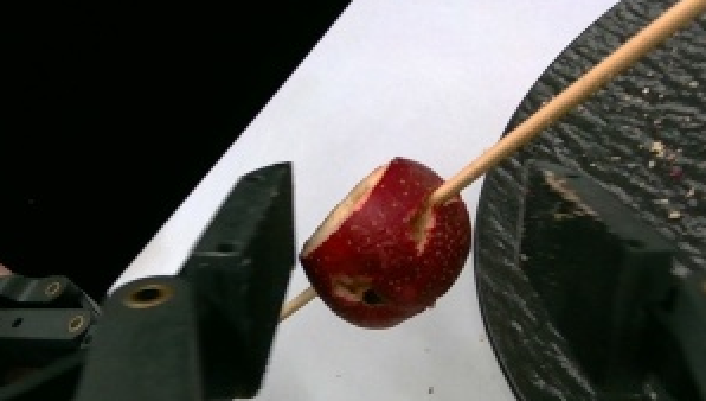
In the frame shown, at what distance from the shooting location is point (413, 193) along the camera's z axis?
0.10 m

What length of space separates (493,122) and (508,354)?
131mm

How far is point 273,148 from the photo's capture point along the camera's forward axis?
42.3 cm

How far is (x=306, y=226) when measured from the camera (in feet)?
1.04

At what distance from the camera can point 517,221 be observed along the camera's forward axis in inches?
7.14

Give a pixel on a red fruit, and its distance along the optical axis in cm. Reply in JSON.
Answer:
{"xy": [387, 243], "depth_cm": 9.5}

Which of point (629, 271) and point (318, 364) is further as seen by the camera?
point (318, 364)

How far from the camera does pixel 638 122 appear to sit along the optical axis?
0.18 m

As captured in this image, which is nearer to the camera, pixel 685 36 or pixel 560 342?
pixel 560 342

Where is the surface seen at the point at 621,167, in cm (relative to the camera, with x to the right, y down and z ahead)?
(9.3, -1.1, 17.3)

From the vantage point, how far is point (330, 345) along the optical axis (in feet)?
0.81

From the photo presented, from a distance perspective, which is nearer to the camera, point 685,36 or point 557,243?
point 557,243

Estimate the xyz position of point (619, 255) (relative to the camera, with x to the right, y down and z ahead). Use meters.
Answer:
(0.037, 0.008, 0.070)

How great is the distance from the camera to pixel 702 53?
0.17 m

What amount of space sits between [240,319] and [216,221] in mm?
18

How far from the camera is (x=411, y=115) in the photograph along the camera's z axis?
1.008ft

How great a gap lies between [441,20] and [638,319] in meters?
0.31

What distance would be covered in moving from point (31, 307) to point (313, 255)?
0.13 meters
